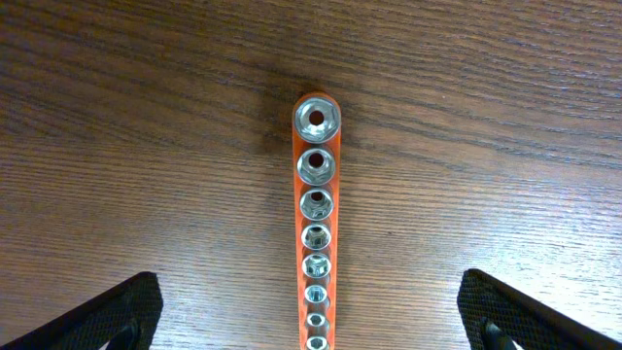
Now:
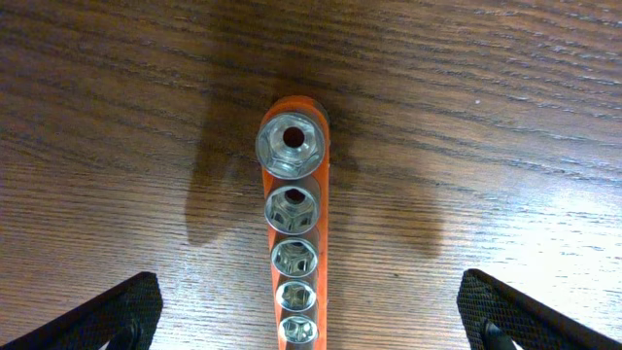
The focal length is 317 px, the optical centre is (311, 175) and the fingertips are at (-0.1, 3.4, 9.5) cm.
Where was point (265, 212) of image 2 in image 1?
[296, 170]
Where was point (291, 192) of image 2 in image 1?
[314, 156]
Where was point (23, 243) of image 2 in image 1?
[95, 209]
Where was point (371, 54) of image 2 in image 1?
[369, 63]
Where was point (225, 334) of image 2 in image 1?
[251, 289]
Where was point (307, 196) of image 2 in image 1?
[326, 157]
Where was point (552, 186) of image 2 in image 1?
[501, 159]
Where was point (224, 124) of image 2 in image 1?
[263, 113]
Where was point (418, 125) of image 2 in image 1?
[403, 114]
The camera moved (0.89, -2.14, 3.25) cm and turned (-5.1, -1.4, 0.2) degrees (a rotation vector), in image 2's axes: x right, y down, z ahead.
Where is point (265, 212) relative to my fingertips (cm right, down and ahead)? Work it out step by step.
Same point in image 1: (296, 170)
Lens distortion: small
Corrected for the turn = (296, 170) rotated by (5.1, 1.4, -0.2) degrees = (304, 142)
Disparity in y = 142 − 212 = -70 px
Pixels from centre = 142 − 175 = -33 px
Depth = (focal length × move down − pixels from centre × move ahead) / disparity = (317 × (-2.14) − (-33) × 3.25) / (-70) = (-678.38 − (-107.25)) / (-70) = -571.13 / (-70) = 8.2 cm
Right of the camera = (x − centre x) × depth / focal length = (265 − 311) × 8.2 / 317 = -1.2 cm
Down from the camera = (y − centre y) × depth / focal length = (212 − 175) × 8.2 / 317 = 1.0 cm
From the fingertips = (right, down, depth) − fingertips = (-1.2, 1.0, 8.2) − (-0.1, 3.4, 9.5) = (-1.1, -2.4, -1.3) cm
Between the fingers? no
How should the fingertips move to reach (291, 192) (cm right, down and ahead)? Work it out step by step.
Same point in image 1: (314, 156)
Lens distortion: small
Corrected for the turn = (314, 156) rotated by (5.1, 1.4, -0.2) degrees = (322, 127)
Disparity in y = 127 − 192 = -65 px
Pixels from centre = 127 − 175 = -48 px
Depth = (focal length × move down − pixels from centre × move ahead) / disparity = (317 × (-2.14) − (-48) × 3.25) / (-65) = (-678.38 − (-156)) / (-65) = -522.38 / (-65) = 8.0 cm
Right of the camera = (x − centre x) × depth / focal length = (291 − 311) × 8.0 / 317 = -0.5 cm
Down from the camera = (y − centre y) × depth / focal length = (192 − 175) × 8.0 / 317 = 0.4 cm
From the fingertips = (right, down, depth) − fingertips = (-0.5, 0.4, 8.0) − (-0.1, 3.4, 9.5) = (-0.4, -3.0, -1.5) cm
Between the fingers? no
